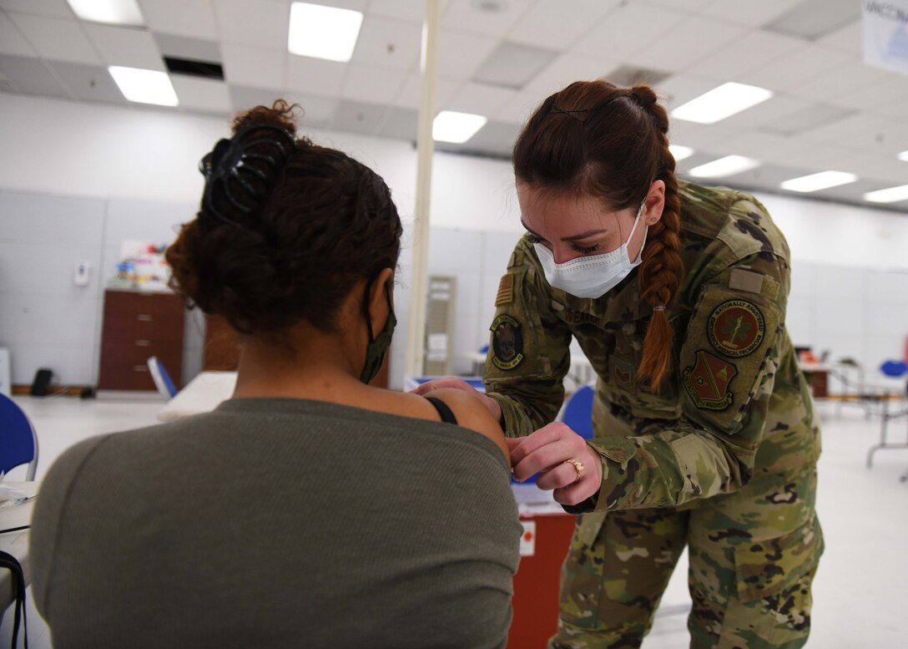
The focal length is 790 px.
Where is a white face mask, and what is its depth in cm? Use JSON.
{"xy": [591, 268], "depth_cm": 93.5}
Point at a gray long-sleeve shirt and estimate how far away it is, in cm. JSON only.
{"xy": [278, 534], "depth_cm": 59.6}
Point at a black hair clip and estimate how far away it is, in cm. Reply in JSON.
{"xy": [241, 172], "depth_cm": 65.3}
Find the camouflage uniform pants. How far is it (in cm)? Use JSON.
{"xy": [723, 570], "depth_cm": 104.9}
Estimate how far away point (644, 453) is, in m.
0.861
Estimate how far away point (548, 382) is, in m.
1.102
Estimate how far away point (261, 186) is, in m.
0.656
